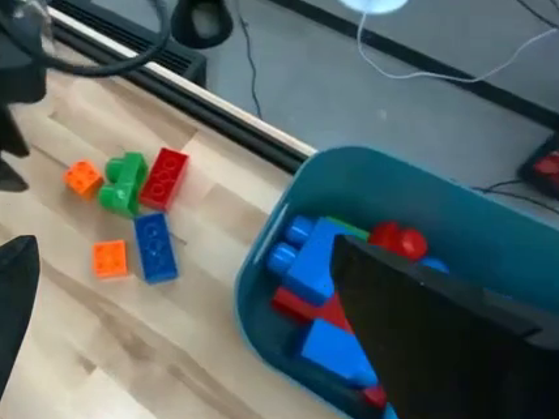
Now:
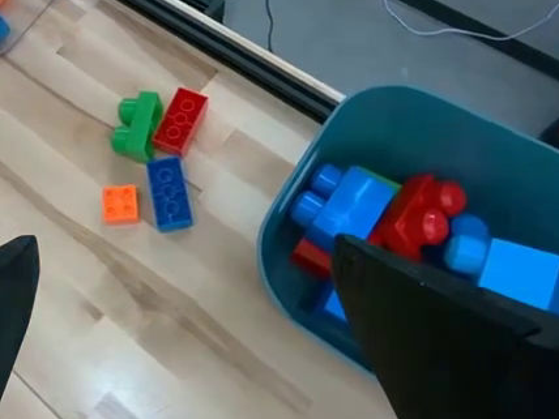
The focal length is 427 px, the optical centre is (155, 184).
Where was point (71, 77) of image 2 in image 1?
[62, 139]
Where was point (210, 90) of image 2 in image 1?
[191, 148]
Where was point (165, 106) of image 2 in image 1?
[149, 165]
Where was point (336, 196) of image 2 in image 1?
[308, 246]
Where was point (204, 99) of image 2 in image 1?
[185, 157]
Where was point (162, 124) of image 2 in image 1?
[147, 182]
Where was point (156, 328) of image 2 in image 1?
[146, 378]
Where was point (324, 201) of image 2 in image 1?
[297, 251]
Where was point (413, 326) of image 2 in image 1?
on the gripper
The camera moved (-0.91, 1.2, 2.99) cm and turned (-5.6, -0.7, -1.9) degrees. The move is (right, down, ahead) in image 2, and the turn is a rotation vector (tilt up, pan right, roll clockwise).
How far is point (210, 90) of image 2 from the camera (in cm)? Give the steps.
Match in image 1: (191, 148)
Lens distortion: small
With the camera's turn undone = (191, 148) rotated by (5.6, 0.7, 1.9) degrees = (199, 107)
Shift in y = 107 - 90 = 17 px
Pixels from centre = 107 - 184 = -77 px
Depth = (focal length × move down - pixels from centre × move ahead) / shift = (427 × 1.2 - (-77) × 2.99) / 17 = (512.4 - (-230.23)) / 17 = 742.63 / 17 = 43.7 cm
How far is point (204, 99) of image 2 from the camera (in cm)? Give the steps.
Match in image 1: (185, 157)
Lens distortion: small
With the camera's turn undone = (185, 157) rotated by (5.6, 0.7, 1.9) degrees = (192, 116)
Shift in y = 116 - 99 = 17 px
Pixels from centre = 116 - 184 = -68 px
Depth = (focal length × move down - pixels from centre × move ahead) / shift = (427 × 1.2 - (-68) × 2.99) / 17 = (512.4 - (-203.32)) / 17 = 715.72 / 17 = 42.1 cm
